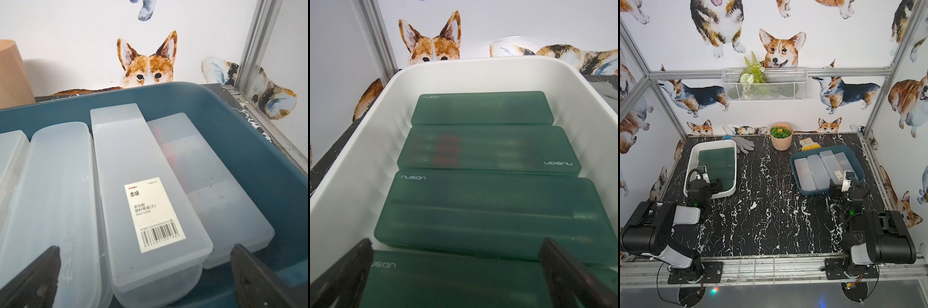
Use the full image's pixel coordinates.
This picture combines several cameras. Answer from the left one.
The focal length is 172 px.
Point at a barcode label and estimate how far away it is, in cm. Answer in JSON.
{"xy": [147, 186], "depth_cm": 15.1}
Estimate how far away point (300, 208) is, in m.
0.131
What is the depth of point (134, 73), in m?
0.457
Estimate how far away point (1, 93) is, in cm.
30.5
